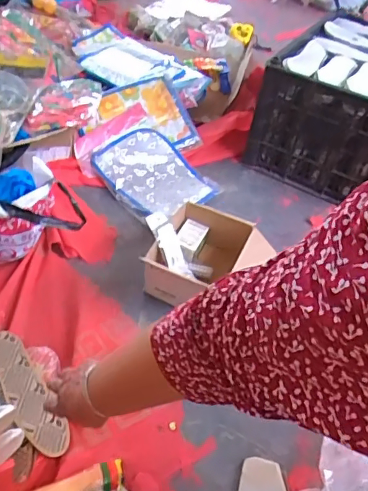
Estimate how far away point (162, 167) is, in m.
1.119
